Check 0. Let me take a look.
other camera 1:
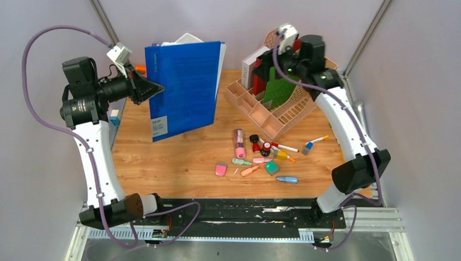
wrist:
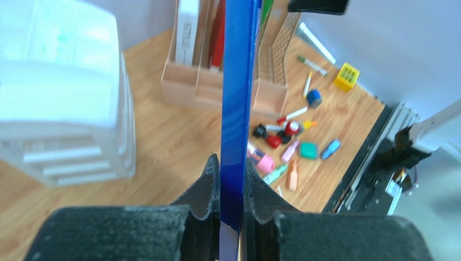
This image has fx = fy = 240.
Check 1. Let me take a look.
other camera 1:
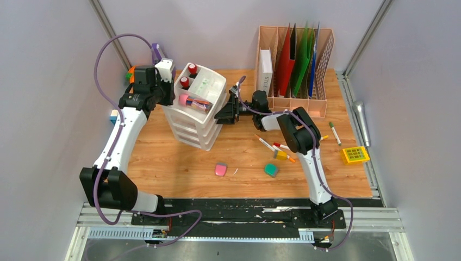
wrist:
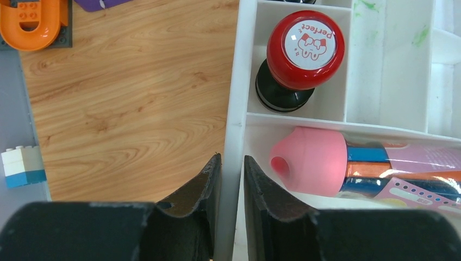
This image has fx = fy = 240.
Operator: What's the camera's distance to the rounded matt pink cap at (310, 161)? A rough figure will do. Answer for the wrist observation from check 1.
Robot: 0.13 m
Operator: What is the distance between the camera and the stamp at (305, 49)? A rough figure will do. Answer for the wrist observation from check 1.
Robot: 0.10 m
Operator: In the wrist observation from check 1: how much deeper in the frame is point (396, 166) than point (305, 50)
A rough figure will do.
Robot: 0.03 m
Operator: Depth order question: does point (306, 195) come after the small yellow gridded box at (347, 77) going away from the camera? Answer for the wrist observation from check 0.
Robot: no
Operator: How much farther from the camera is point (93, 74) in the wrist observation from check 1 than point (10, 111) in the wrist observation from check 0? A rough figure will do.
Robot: 0.08 m
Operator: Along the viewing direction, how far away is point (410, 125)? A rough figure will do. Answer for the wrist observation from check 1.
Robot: 0.15 m
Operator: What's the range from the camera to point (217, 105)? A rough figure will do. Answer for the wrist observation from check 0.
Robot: 0.65 m
